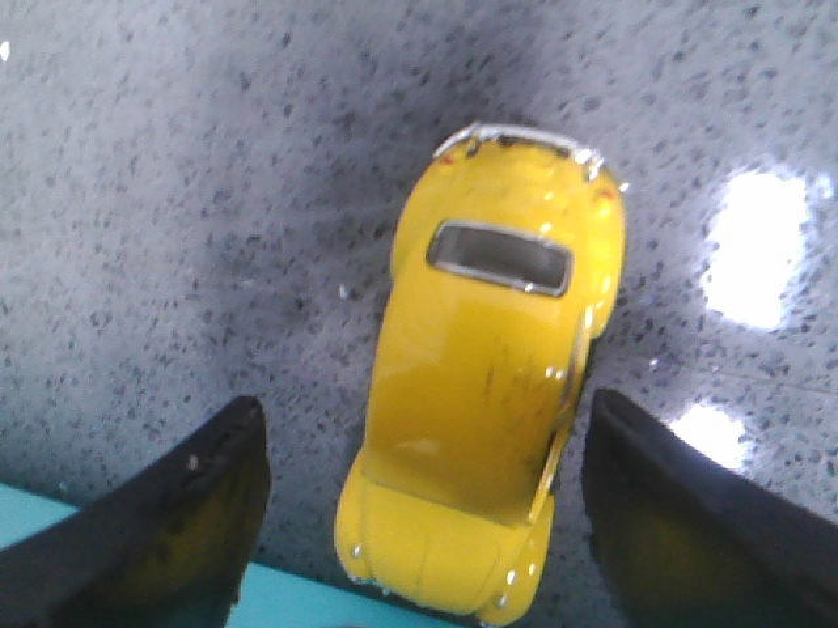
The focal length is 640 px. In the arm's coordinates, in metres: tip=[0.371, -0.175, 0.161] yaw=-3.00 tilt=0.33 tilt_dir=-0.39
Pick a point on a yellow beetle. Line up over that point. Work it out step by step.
Yellow beetle: pixel (507, 261)
Where the gripper would land: (417, 471)
Gap right in the image ≈ 0.014 m
Gap up in the image ≈ 0.039 m
Image right, in the arm's axes = (cos(yaw), sin(yaw)) = (cos(-3.00), sin(-3.00)) = (-0.990, -0.141)
Image up, in the arm's axes = (-sin(yaw), cos(yaw)) = (0.141, -0.990)
Move = gap right * image right + gap up * image up = 0.014 * (-0.990, -0.141) + 0.039 * (0.141, -0.990) = (-0.008, -0.041) m
Target = tip + move = (0.371, -0.175) + (-0.008, -0.041) = (0.363, -0.216) m
Distance to move = sqrt((-0.008)^2 + (-0.041)^2) = 0.042 m
Already lined up (within 0.02 m)? 0.042 >= 0.02, so no
